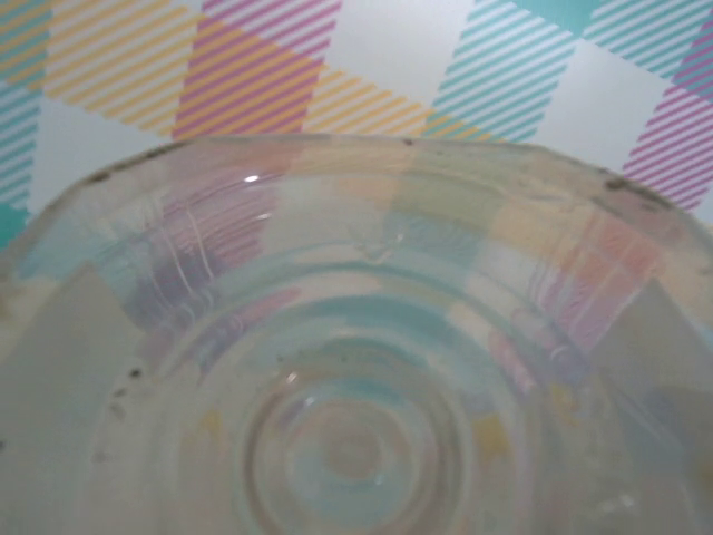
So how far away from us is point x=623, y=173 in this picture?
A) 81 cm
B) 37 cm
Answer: B
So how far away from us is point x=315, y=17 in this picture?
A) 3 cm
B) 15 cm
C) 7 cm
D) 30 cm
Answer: D
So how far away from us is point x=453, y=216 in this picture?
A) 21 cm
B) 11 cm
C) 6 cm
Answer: A
